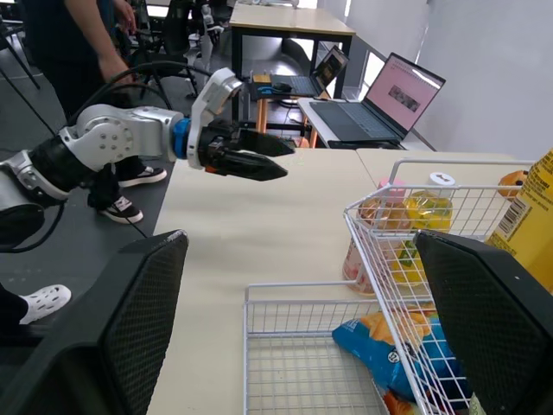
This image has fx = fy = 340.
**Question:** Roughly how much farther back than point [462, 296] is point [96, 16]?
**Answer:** 860 millimeters

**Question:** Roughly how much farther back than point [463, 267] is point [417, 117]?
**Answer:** 982 millimeters

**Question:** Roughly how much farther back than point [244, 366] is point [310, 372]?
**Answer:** 55 millimeters

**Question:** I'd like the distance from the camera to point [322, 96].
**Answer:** 1637 millimeters

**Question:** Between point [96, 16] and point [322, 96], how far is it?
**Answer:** 1009 millimeters

